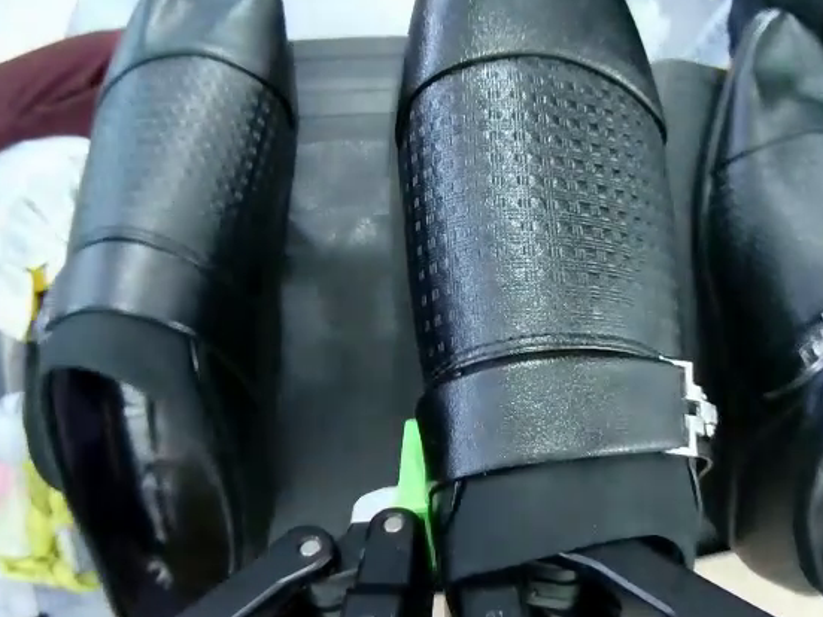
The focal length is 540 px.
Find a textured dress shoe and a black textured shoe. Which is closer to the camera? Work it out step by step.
Textured dress shoe: pixel (157, 315), depth ≈ 13.0 cm
Black textured shoe: pixel (541, 258), depth ≈ 10.9 cm
Comparison: 10.9 < 13.0
Closer: black textured shoe
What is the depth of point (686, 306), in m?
0.24
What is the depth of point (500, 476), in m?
0.10
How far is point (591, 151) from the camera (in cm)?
11.6
